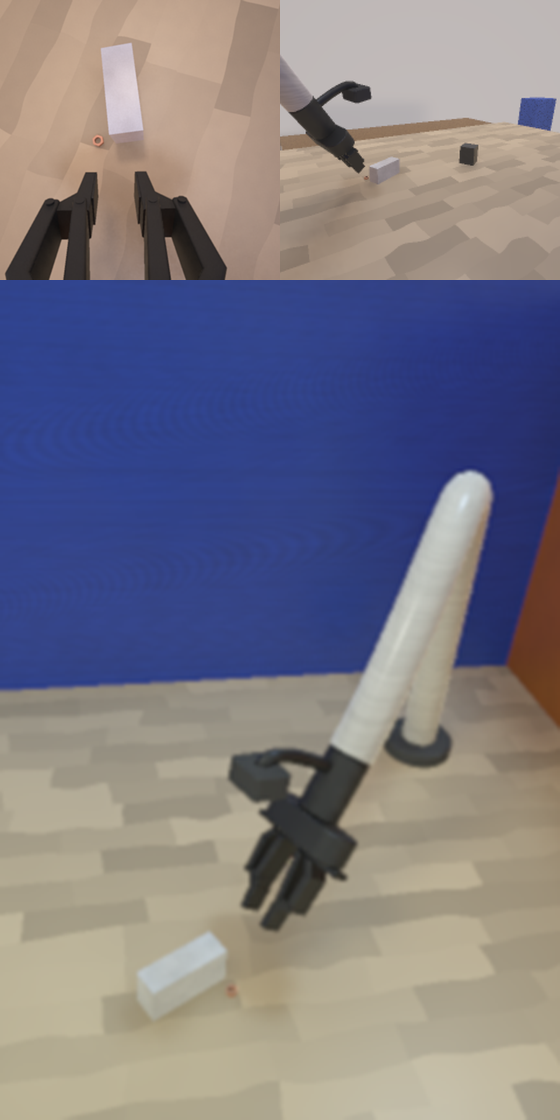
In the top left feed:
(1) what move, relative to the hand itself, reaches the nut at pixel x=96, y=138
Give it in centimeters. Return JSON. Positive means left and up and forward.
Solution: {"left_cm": 1.9, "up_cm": 0.5, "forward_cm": 6.8}
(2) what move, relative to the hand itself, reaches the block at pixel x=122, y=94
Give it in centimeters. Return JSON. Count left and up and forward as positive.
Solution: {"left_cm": -0.6, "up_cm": 5.0, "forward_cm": 5.2}
